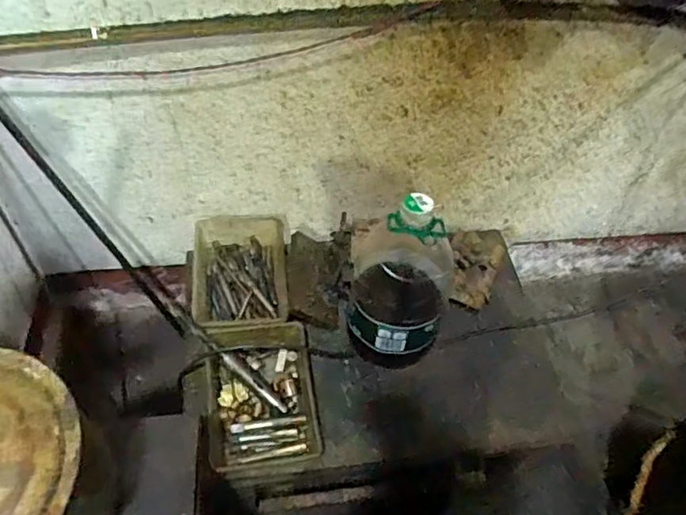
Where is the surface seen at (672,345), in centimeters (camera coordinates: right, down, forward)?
(104.2, 27.7, 181.5)

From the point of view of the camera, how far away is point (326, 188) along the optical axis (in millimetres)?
1307

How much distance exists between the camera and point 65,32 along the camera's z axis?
2.989ft

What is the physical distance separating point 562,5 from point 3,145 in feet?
3.458

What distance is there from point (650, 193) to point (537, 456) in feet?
2.431

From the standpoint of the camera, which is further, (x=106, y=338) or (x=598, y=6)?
(x=106, y=338)

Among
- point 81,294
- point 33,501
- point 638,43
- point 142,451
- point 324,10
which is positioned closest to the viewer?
point 33,501

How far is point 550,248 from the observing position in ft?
5.468

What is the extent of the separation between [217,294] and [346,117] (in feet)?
1.425

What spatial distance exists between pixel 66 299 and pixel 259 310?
2.190 feet

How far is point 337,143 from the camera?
119.6 centimetres

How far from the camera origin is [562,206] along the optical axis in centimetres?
151.1

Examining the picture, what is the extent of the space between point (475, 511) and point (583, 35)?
3.390 feet

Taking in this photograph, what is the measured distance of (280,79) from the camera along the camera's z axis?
1.044 meters

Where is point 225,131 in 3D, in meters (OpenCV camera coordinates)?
(-0.232, -0.247, 1.128)

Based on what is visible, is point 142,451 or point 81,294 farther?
point 81,294

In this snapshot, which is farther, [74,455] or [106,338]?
[106,338]

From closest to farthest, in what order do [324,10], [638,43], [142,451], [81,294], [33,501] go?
[33,501] < [142,451] < [324,10] < [638,43] < [81,294]

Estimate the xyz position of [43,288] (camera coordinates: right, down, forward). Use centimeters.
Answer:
(-75.9, 7.7, 145.4)

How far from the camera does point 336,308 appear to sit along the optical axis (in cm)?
113.2

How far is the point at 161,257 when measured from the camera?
139.0cm

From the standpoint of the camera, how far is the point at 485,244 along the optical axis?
1234mm

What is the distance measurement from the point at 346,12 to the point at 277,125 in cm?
27.0
